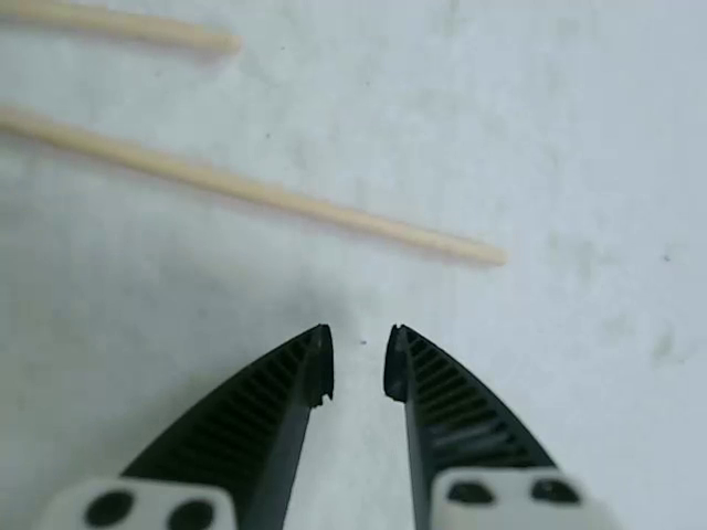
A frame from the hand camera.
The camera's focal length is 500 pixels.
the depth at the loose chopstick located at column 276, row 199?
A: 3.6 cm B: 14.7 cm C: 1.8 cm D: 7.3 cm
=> B
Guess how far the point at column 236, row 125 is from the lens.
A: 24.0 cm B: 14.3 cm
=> B
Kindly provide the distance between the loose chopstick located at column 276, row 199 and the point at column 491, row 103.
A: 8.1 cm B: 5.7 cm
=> A
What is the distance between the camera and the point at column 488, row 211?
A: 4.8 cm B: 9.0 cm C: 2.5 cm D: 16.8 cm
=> D
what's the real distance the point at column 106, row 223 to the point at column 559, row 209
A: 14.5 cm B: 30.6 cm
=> A
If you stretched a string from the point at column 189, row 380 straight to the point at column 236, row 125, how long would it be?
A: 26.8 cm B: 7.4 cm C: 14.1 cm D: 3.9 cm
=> B
